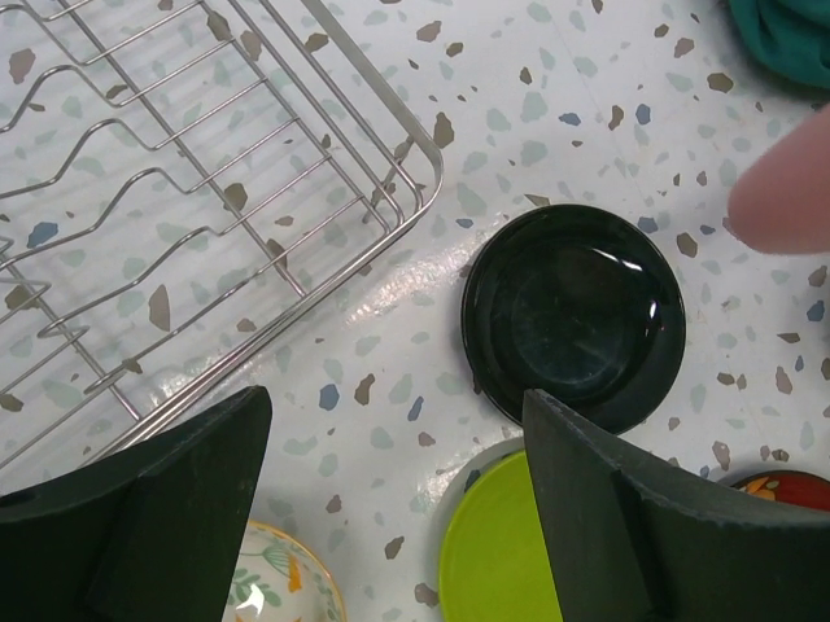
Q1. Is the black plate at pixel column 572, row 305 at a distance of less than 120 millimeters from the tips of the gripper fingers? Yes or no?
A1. no

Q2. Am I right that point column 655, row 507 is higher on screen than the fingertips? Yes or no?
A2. no

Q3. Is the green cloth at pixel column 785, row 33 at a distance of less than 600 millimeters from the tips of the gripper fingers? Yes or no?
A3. yes

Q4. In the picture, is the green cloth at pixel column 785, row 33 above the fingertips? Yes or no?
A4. yes

